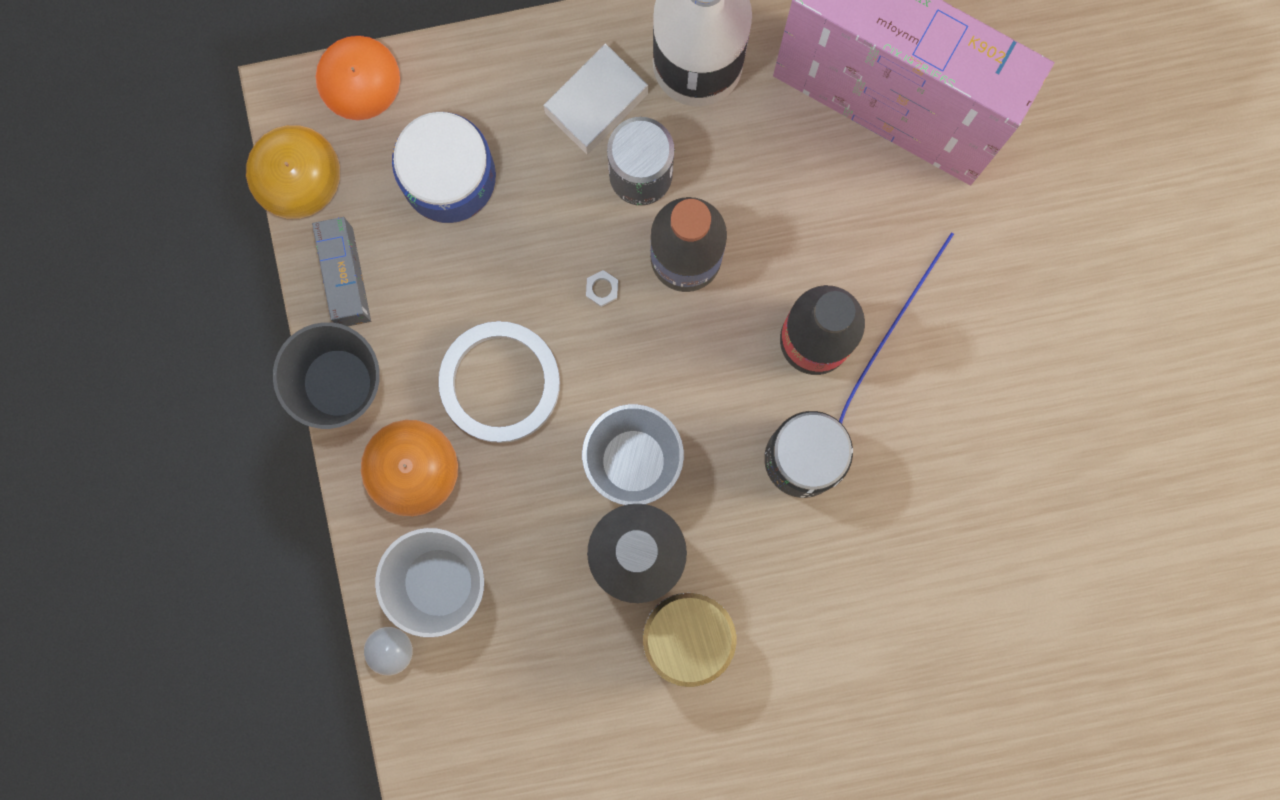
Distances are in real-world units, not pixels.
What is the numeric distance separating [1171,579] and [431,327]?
649 mm

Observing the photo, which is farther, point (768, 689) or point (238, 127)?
point (238, 127)

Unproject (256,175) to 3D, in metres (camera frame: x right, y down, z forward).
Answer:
(-0.313, -0.183, 2.207)

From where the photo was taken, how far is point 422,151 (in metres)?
2.164

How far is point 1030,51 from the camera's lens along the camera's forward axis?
77.77 inches

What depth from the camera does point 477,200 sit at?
7.241 ft

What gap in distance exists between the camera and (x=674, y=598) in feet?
7.006

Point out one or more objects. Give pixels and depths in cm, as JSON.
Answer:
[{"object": "box", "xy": [596, 99], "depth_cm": 222.9}, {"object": "bottle", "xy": [637, 553], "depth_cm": 194.5}]

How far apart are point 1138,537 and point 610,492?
17.58 inches

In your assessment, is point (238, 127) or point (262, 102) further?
point (238, 127)

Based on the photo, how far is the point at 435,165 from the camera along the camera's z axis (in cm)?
216.3

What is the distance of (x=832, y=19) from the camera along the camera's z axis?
6.487 feet

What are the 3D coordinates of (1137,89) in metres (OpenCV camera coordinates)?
(0.418, -0.261, 2.273)

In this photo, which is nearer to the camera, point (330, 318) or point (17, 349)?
point (330, 318)

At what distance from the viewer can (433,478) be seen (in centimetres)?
218.4

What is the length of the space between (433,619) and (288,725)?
2.483 ft

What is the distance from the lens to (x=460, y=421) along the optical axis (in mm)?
2230

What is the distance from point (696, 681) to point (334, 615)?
0.887 meters
